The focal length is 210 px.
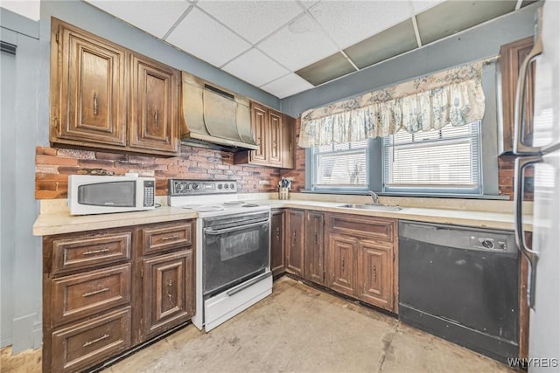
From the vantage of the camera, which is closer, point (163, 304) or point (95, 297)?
point (95, 297)

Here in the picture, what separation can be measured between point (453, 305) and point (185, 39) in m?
3.42

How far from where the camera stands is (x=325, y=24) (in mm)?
1986

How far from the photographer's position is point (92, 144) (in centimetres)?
170

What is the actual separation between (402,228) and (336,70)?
2.13 meters

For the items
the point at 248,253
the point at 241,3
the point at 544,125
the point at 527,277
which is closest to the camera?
the point at 544,125

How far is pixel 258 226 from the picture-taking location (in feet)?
7.69

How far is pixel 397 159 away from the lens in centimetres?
262

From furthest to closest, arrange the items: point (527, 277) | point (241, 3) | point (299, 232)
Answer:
1. point (299, 232)
2. point (241, 3)
3. point (527, 277)

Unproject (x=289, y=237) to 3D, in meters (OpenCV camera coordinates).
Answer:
(0.12, 0.66, 2.81)

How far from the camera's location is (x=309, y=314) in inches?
82.0

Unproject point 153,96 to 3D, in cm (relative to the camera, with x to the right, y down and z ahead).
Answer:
(-118, -84, 200)

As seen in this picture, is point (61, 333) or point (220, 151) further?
point (220, 151)

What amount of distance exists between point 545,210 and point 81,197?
2.78m

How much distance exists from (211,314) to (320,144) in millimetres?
2508

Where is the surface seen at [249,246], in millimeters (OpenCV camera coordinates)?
(-317, 633, 2254)

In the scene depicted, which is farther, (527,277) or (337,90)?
(337,90)

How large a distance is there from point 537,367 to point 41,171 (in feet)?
11.3

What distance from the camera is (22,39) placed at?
1.61 m

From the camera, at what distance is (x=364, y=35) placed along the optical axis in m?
2.14

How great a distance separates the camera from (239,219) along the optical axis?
2143 millimetres

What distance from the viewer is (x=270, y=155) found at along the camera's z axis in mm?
3160

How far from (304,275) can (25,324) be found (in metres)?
2.44
